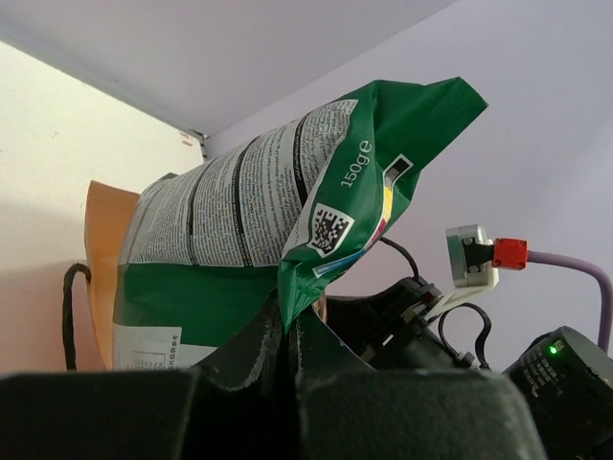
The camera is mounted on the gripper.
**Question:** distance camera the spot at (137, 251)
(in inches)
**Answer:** 7.0 in or so.

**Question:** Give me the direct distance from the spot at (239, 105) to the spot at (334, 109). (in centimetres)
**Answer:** Roughly 73.8 cm.

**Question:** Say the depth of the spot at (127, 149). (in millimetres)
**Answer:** I'd estimate 629 mm.

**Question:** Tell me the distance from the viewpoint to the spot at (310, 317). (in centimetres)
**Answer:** Roughly 11.1 cm from the viewpoint.

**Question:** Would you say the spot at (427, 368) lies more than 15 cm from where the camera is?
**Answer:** yep

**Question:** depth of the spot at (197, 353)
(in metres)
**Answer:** It's 0.147 m away.

